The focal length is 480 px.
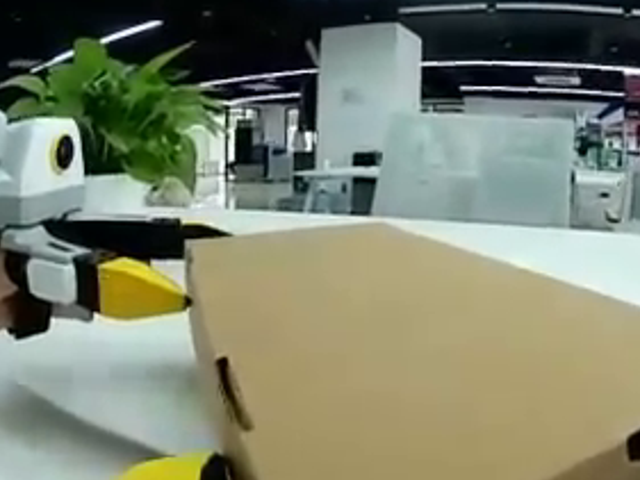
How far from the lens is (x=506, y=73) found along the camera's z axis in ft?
16.585

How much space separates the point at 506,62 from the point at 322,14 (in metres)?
2.213

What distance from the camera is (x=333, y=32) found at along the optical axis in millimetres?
5148

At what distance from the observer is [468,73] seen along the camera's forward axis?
521.4cm

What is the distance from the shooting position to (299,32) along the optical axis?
201.11 inches

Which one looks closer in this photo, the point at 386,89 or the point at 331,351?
the point at 331,351

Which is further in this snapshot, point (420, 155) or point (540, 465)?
point (420, 155)

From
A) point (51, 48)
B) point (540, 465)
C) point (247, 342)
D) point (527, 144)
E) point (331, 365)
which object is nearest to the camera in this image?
point (540, 465)

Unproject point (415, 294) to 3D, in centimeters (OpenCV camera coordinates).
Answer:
(3.7, 2.1, 18.3)

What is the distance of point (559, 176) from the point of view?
37.11 inches

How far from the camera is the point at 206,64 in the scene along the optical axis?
5.287 meters

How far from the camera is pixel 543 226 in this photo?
0.944m

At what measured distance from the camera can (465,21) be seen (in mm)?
4996

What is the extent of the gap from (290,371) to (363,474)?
0.050 metres

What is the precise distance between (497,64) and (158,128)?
532.5 cm

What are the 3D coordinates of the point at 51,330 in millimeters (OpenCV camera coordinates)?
(-268, 84, 410)

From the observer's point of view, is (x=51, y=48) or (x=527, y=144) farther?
(x=51, y=48)

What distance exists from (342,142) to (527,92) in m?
2.209

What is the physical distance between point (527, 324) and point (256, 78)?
5.571 m

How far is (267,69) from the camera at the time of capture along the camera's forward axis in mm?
5181

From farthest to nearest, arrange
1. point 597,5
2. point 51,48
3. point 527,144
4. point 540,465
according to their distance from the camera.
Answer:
point 51,48, point 597,5, point 527,144, point 540,465

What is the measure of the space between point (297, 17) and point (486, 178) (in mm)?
4661

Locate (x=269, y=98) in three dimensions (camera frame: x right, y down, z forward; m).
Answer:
(-0.622, -1.599, 5.347)
